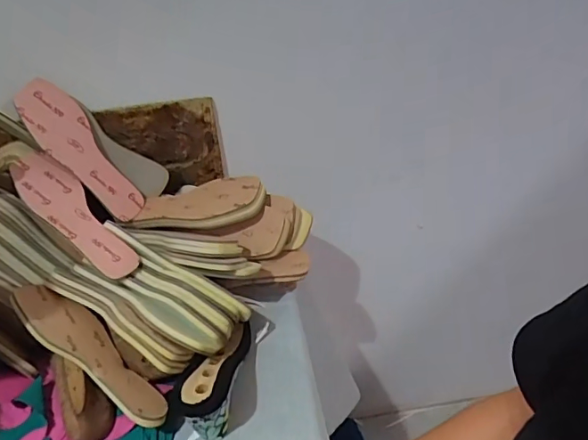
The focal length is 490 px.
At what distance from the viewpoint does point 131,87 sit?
0.676 metres

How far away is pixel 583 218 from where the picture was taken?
1064 millimetres

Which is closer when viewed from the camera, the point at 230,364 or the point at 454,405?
the point at 230,364

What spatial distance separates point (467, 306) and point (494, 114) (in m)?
0.537

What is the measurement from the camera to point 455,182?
0.918 m

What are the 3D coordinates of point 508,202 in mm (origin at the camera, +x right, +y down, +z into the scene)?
(431, -35, 998)

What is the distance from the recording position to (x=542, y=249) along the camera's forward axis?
1102 mm

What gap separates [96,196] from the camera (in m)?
0.717

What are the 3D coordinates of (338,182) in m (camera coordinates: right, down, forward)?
(0.076, -0.065, 0.851)

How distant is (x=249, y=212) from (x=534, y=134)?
0.529m

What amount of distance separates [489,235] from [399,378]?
45.8 cm

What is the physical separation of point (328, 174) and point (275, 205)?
0.443ft

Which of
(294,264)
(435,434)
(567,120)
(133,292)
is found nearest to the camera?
(435,434)

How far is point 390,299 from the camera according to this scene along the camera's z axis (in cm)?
113.1

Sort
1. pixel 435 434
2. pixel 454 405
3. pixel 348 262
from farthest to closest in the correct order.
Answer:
pixel 454 405
pixel 348 262
pixel 435 434

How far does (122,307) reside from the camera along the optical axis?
60.7 centimetres

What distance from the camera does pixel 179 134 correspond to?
0.769 m

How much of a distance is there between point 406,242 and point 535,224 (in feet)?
0.938

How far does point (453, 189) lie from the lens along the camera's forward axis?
933 millimetres

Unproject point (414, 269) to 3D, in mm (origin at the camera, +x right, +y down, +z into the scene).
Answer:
(263, 108, 1079)

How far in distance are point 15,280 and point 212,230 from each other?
26.4 cm

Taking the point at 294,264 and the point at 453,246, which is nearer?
the point at 294,264

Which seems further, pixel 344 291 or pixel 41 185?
pixel 344 291
